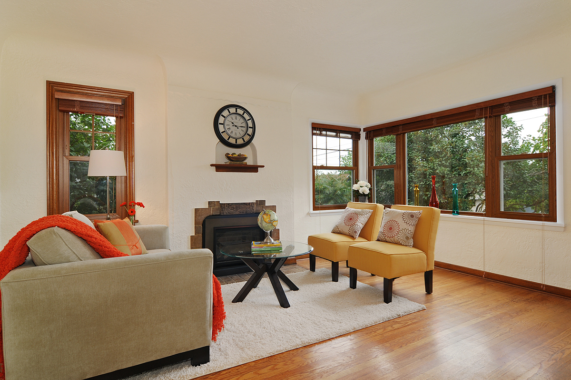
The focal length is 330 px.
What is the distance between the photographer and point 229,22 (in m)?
2.93

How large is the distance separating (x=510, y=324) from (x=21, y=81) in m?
4.86

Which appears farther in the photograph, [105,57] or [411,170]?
[411,170]

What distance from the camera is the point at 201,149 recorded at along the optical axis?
3953 millimetres

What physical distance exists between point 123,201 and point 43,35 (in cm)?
181

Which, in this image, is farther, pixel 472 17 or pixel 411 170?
pixel 411 170

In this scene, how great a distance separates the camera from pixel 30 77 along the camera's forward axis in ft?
10.7

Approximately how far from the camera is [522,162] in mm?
3535

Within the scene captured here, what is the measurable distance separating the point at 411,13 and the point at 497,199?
7.62ft

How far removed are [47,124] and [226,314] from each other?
2674 mm

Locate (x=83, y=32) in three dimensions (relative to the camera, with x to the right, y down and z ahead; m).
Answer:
(-1.94, -1.51, 3.12)

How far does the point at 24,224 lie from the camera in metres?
3.23

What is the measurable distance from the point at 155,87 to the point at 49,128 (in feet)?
3.87

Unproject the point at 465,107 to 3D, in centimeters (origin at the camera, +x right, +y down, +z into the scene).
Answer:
(222, -102, 400)

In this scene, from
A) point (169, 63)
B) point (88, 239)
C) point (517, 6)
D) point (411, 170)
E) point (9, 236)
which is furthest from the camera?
point (411, 170)

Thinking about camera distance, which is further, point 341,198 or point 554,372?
point 341,198

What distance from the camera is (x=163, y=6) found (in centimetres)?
267

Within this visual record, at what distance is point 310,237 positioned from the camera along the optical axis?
3980 mm

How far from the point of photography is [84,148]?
11.8ft

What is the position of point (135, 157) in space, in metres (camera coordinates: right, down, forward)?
(-1.72, -0.38, 3.73)

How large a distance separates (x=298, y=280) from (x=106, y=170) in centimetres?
226

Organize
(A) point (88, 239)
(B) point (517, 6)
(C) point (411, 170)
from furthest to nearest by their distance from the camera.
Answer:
(C) point (411, 170) > (B) point (517, 6) > (A) point (88, 239)

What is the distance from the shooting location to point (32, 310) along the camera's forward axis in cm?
146
